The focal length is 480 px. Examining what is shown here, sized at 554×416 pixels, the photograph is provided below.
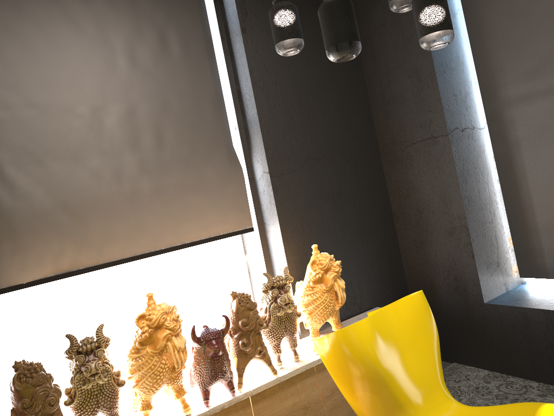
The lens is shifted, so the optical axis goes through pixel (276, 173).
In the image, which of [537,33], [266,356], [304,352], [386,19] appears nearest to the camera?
[266,356]

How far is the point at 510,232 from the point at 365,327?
1.92 m

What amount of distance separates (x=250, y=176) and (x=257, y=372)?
1.34 metres

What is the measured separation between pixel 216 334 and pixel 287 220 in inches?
43.1

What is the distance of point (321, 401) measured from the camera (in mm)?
2859

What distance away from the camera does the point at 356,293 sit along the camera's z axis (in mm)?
3623

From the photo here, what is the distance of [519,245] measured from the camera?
3527mm

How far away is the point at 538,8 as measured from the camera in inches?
125

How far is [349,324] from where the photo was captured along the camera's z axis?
3.38 metres

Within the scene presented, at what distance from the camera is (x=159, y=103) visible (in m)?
3.21

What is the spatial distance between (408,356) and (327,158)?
166 centimetres

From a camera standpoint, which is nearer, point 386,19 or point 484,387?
point 484,387

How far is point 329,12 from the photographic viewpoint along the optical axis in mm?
1597

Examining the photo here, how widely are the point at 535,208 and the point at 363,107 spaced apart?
147 centimetres

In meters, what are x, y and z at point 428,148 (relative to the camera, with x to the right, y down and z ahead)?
(1.13, -0.18, 3.55)

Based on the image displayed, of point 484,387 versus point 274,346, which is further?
point 484,387

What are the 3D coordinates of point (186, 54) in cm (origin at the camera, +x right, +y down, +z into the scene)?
(-64, -84, 337)

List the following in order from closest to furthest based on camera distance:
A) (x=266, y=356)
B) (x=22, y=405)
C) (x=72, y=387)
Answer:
(x=22, y=405)
(x=72, y=387)
(x=266, y=356)

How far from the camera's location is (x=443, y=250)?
357 centimetres

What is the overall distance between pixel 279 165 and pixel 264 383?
1.43m

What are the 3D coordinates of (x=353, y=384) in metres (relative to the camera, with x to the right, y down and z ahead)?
(0.36, 0.99, 2.24)

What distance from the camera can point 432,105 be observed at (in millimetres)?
3468

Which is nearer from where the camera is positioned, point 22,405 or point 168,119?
point 22,405
